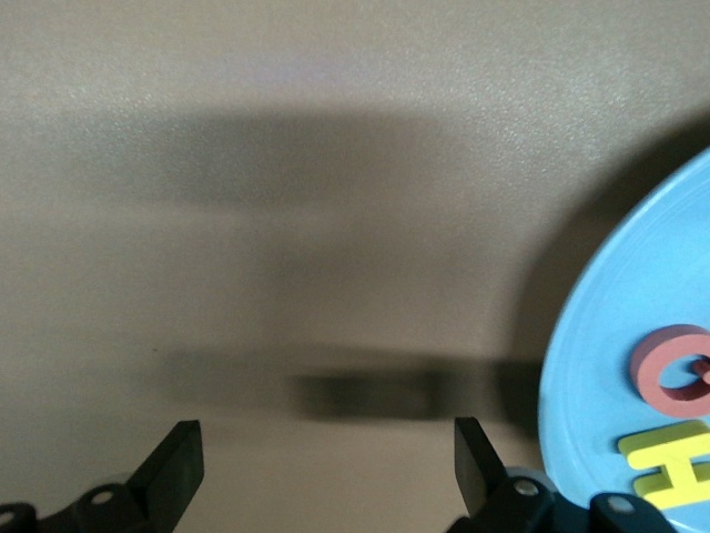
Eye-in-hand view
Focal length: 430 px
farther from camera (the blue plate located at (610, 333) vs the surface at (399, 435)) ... The surface at (399, 435)
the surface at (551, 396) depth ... 14.1 cm
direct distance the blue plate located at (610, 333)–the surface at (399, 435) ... 9.0 cm
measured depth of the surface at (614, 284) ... 14.2 cm
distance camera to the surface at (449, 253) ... 15.4 cm
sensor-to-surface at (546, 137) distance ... 14.0 cm
